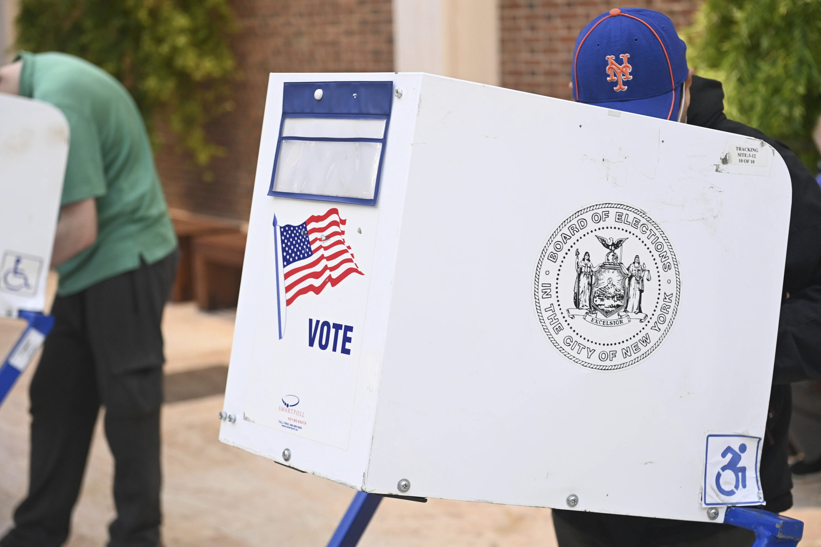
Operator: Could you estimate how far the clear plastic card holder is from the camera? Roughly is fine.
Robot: 182 cm
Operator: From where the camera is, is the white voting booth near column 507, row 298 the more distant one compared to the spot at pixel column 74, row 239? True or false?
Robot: False
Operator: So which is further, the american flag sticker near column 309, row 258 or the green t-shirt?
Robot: The green t-shirt
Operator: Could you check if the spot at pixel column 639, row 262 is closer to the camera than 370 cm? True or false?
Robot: True
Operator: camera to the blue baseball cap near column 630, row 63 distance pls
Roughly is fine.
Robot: 190 cm
